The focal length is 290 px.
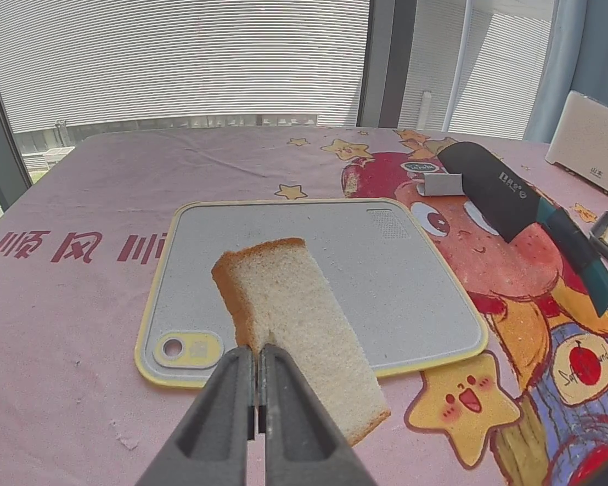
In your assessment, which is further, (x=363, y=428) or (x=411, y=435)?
(x=411, y=435)

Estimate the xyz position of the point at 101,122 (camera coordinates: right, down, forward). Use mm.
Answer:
(-706, -419, 790)

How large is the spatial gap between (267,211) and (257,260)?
20.3 centimetres

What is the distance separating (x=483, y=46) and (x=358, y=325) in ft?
3.381

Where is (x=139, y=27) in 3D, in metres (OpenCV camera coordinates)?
(-0.466, -0.639, 0.610)

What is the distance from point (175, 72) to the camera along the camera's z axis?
0.725 meters

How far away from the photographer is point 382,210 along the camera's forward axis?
1.065ft

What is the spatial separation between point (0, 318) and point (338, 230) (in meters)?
0.325

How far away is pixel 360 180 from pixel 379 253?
0.469 ft

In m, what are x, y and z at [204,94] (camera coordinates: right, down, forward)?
(-0.301, -0.468, 0.789)

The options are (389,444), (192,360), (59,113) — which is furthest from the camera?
(59,113)

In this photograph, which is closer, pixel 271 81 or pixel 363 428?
pixel 363 428

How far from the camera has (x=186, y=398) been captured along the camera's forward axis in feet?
0.510

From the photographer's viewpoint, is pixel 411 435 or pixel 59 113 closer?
pixel 411 435

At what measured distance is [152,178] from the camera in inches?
13.42

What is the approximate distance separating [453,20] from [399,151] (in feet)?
2.073

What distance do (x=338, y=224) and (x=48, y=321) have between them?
281 mm

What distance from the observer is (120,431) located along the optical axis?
0.429ft

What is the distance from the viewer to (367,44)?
2.476ft

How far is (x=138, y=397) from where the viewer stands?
0.488 feet

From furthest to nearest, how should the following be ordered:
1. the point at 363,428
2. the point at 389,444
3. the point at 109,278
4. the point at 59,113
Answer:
1. the point at 59,113
2. the point at 109,278
3. the point at 389,444
4. the point at 363,428

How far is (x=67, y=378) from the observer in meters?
0.143

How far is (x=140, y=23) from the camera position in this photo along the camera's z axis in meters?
0.602
